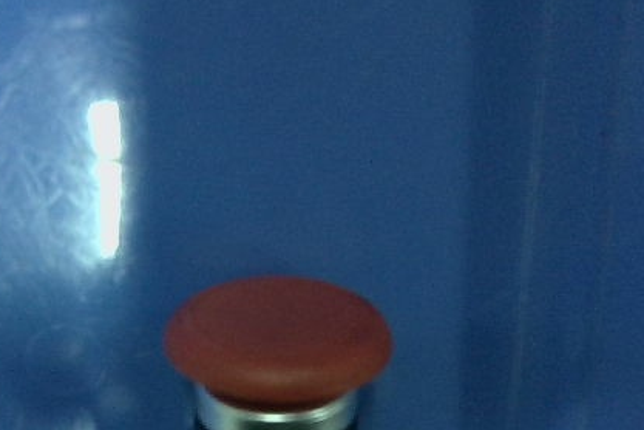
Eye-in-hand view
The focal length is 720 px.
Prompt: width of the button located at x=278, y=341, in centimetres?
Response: 4.3 centimetres

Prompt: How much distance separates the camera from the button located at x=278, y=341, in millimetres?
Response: 133 millimetres

